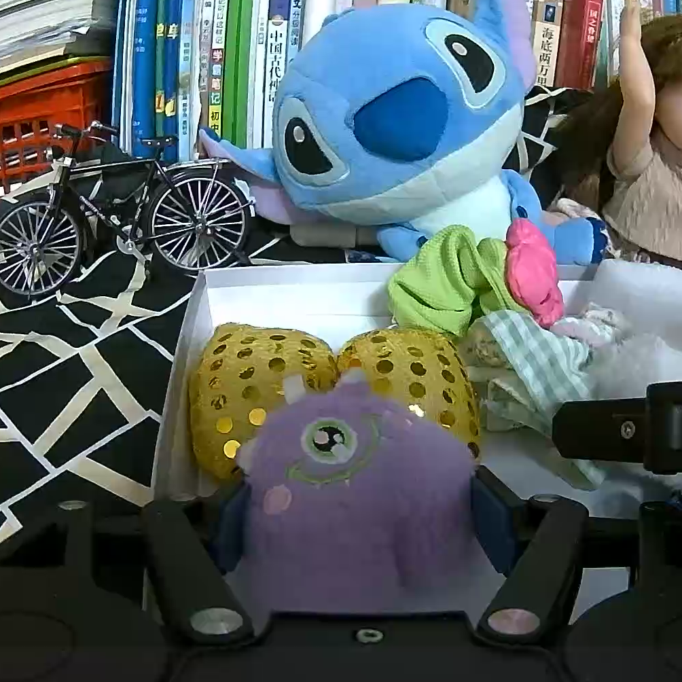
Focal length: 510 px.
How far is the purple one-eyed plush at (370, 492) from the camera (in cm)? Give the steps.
Physical size ~ 5.5 cm
Edge pixels: (252, 492), (469, 492)
Apparent size = 469 - 252 = 217 px
Depth = focal length * physical size / apparent size = 510 * 5.5 / 217 = 12.9 cm
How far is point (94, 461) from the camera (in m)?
0.18
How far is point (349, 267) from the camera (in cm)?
25.2
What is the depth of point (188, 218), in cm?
30.6
